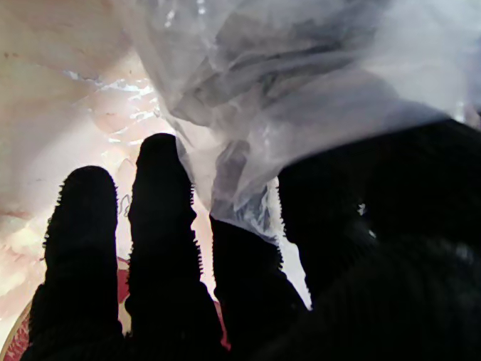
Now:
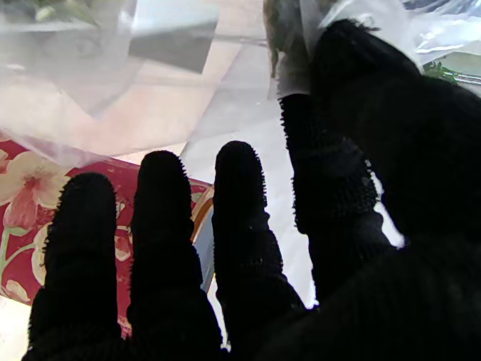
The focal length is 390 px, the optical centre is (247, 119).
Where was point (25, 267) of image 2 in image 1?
out of view
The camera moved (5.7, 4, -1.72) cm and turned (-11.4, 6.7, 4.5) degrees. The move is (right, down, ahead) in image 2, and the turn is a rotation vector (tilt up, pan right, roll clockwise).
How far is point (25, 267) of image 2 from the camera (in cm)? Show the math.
In image 1: out of view, so can't triangulate
Depth by eye ≈ 21.2 cm
